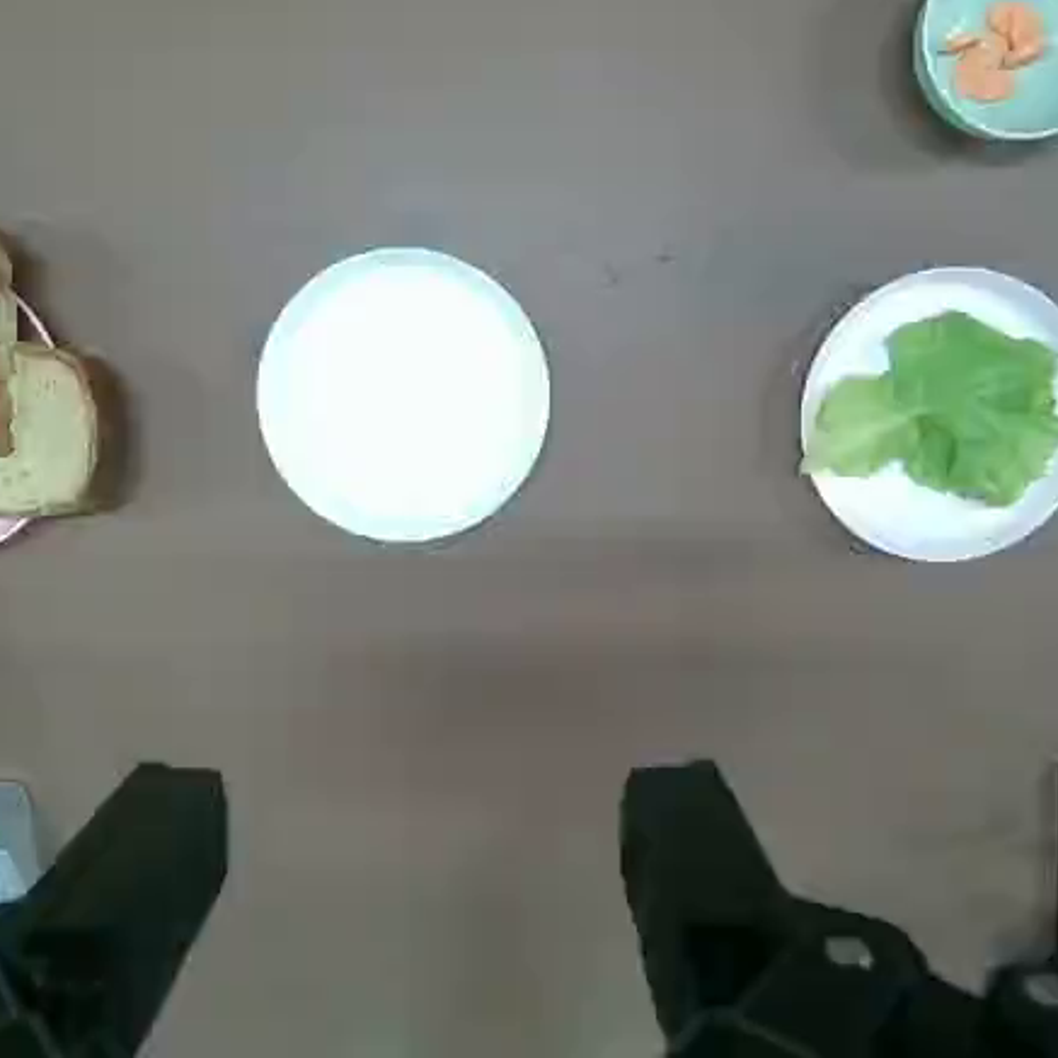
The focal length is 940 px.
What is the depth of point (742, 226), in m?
0.586
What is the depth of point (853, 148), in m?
0.578
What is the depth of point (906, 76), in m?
0.571
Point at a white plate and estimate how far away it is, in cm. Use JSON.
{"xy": [403, 391], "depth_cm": 58.8}
